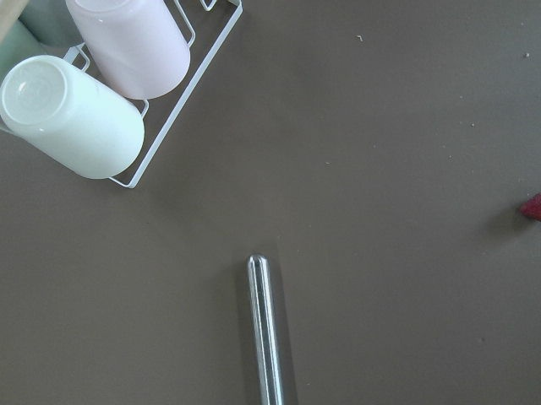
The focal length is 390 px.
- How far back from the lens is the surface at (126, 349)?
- Around 0.398 m.
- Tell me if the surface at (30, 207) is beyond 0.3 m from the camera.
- Yes
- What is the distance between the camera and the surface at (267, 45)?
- The surface at (267, 45) sits about 0.420 m away.
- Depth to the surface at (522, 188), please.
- It's about 0.402 m away.
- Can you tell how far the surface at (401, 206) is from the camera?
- Roughly 0.404 m.
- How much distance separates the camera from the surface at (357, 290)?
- The camera is 0.398 m from the surface at (357, 290).
